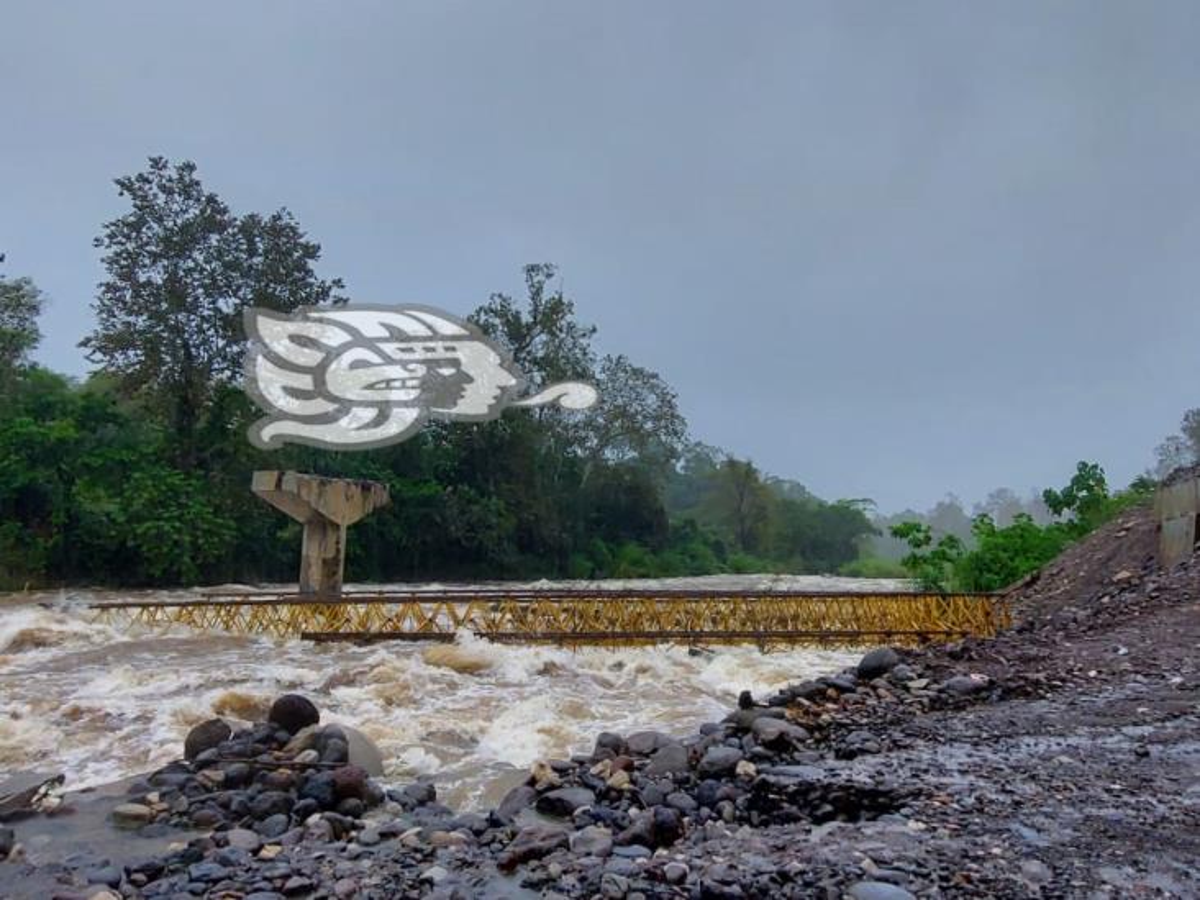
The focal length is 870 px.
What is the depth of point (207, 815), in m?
4.551
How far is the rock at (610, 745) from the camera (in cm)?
536.3
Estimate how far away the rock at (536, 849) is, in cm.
377.9
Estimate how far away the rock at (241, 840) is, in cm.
413.3
